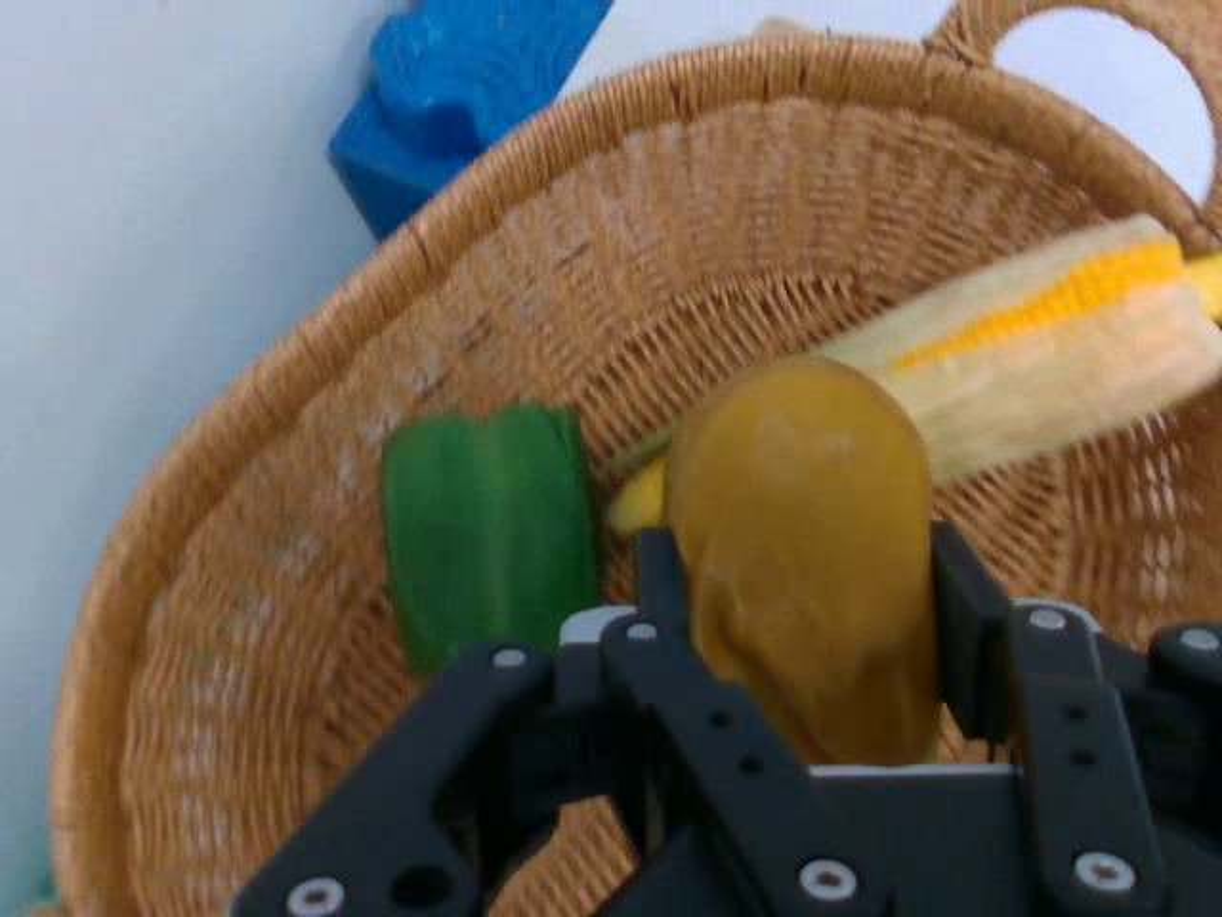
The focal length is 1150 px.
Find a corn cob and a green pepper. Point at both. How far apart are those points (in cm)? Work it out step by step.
Corn cob: pixel (1114, 277), depth ≈ 30.4 cm
Green pepper: pixel (485, 497), depth ≈ 32.4 cm
Offset in the image plane ≈ 17.6 cm
Depth offset = 32.4 - 30.4 = 2.0 cm
Distance = sqrt(offset in the image plane^2 + depth offset^2) = sqrt(17.6^2 + 2.0^2) = 17.7 cm
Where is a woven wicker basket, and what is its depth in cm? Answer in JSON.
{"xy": [736, 201], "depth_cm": 40.7}
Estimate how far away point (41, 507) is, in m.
0.538
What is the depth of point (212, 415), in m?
0.339
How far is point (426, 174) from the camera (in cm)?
58.5
